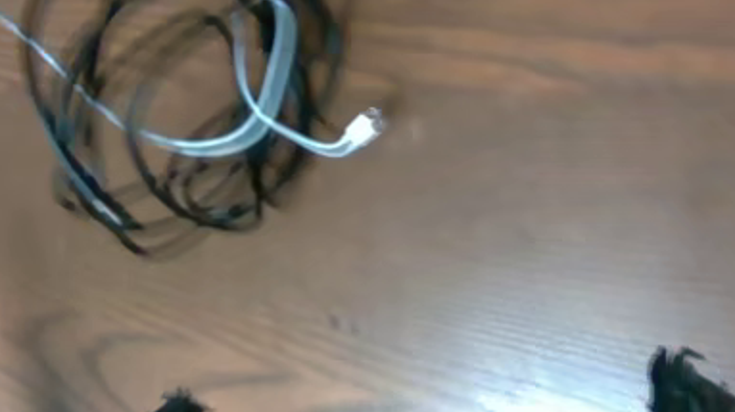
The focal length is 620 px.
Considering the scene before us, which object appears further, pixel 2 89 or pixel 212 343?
pixel 2 89

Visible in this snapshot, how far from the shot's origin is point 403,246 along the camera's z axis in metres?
0.353

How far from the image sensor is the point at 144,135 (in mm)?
473

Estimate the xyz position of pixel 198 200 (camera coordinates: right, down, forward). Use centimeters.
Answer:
(-11.7, -0.4, 44.3)

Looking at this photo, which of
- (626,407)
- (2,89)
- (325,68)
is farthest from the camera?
(2,89)

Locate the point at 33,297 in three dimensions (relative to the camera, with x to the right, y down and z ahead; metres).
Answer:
(-0.288, 0.080, 0.555)

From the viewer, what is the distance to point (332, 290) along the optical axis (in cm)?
38.0

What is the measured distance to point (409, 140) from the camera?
1.152ft

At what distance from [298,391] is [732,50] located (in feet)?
1.001

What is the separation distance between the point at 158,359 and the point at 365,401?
18.2cm

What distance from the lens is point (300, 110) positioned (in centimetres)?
39.1

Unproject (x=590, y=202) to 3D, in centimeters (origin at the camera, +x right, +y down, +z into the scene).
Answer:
(10.8, -0.2, 29.6)

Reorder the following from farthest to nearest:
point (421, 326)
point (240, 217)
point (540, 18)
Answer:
point (240, 217)
point (421, 326)
point (540, 18)

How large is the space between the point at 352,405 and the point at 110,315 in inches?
9.07

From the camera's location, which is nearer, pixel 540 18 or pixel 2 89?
pixel 540 18

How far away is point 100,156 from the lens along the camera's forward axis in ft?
1.649

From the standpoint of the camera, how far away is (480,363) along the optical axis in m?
0.327

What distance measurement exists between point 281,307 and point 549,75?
218 mm

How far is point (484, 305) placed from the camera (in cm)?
32.7

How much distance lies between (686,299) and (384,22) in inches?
8.60

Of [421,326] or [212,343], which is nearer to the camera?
[421,326]

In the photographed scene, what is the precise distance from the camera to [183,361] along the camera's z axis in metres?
0.452

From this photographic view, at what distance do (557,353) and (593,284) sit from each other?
0.131ft
